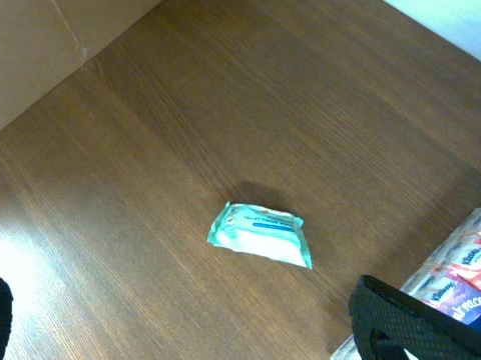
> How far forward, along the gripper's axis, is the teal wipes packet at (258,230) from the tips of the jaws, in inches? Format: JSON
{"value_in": 10.0}
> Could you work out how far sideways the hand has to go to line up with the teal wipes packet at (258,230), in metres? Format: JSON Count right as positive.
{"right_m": 0.078}
